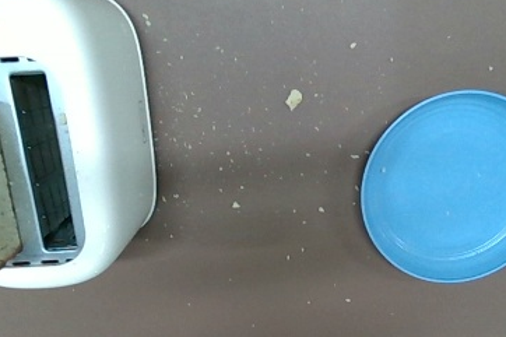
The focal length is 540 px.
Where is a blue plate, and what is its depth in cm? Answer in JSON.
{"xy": [459, 186], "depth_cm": 55.9}
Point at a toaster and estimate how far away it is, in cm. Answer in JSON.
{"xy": [52, 46], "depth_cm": 36.0}
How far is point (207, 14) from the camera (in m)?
0.503
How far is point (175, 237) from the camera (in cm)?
57.5
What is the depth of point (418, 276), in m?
0.575
